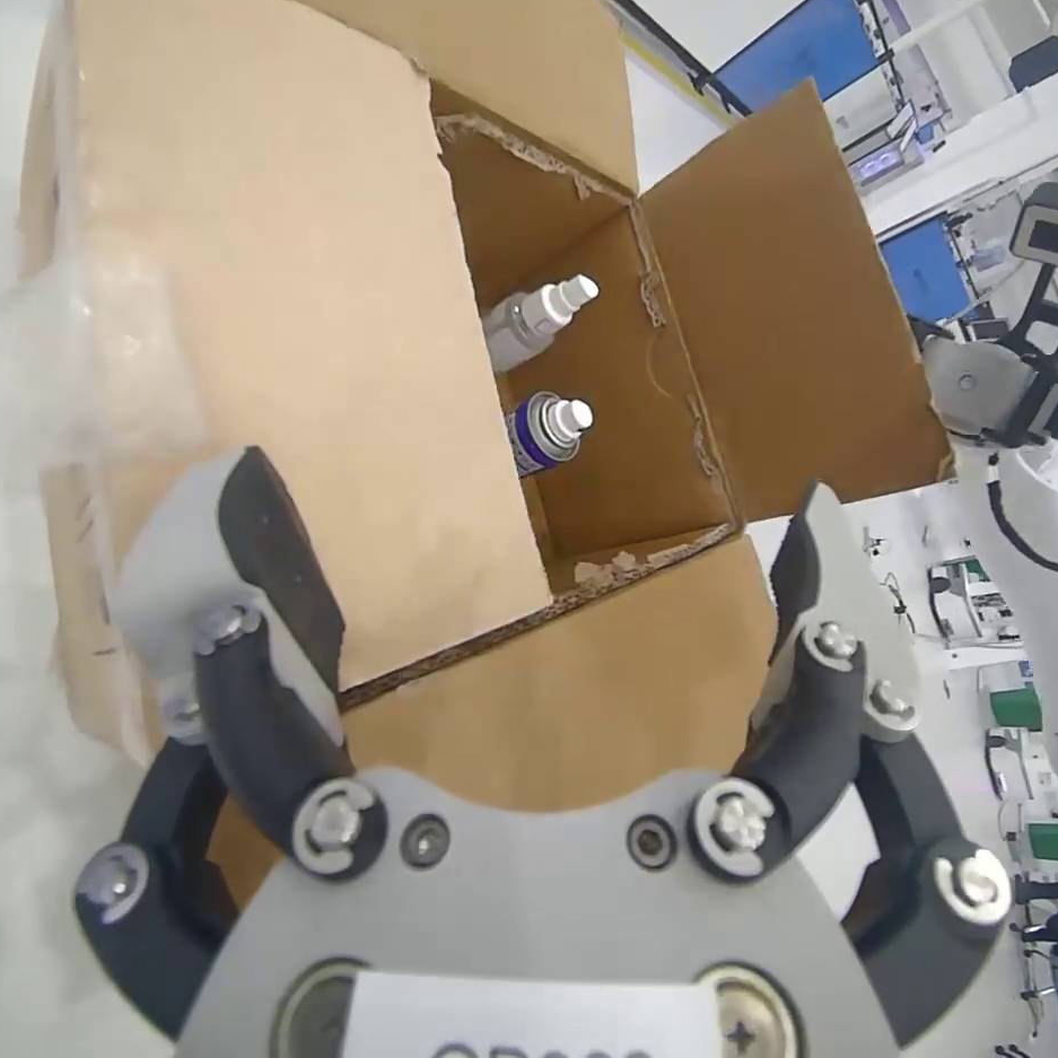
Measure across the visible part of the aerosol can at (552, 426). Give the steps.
Real span ≈ 4.4 cm
Edges: (540, 391), (565, 462)
Span in pixels = √((565 − 540)² + (462 − 391)²) = 75 px
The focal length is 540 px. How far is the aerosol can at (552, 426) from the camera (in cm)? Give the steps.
Distance = focal length × real span ÷ span in pixels = 540 × 4.4 ÷ 75 = 31.7 cm
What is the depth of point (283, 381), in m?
0.148
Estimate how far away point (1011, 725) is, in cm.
466.8
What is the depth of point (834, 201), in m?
0.297
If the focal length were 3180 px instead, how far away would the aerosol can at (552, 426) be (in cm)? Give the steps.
Distance = focal length × real span ÷ span in pixels = 3180 × 4.4 ÷ 75 = 186.6 cm
